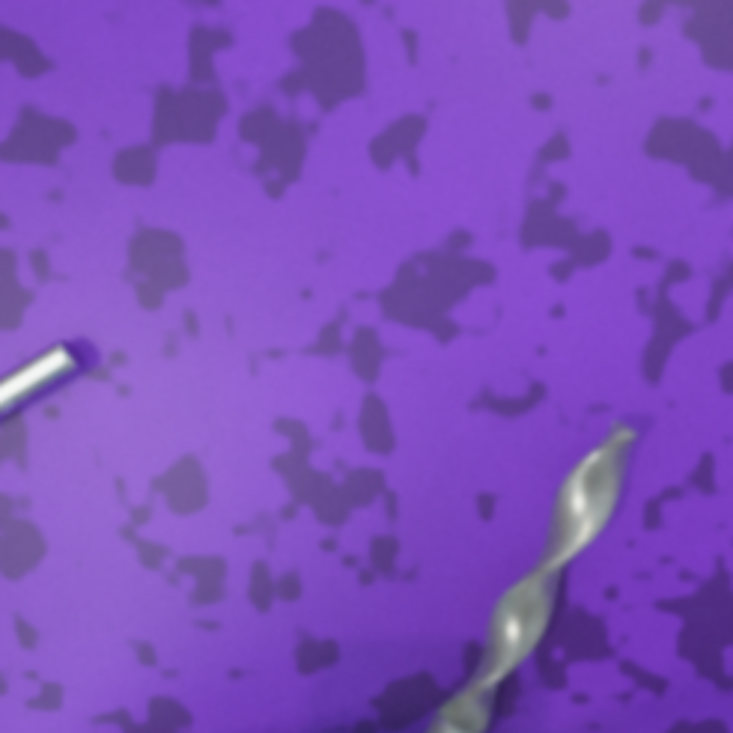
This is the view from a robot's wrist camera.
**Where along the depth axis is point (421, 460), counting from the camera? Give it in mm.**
Approx. 110 millimetres.

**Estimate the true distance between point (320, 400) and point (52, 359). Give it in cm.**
Approx. 3.4 centimetres.

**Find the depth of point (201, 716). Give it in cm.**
Approx. 12.0 centimetres.

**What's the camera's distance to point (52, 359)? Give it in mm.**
Approx. 114 millimetres.

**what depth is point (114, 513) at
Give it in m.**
Approx. 0.119 metres.

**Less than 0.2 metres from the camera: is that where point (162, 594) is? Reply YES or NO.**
YES.

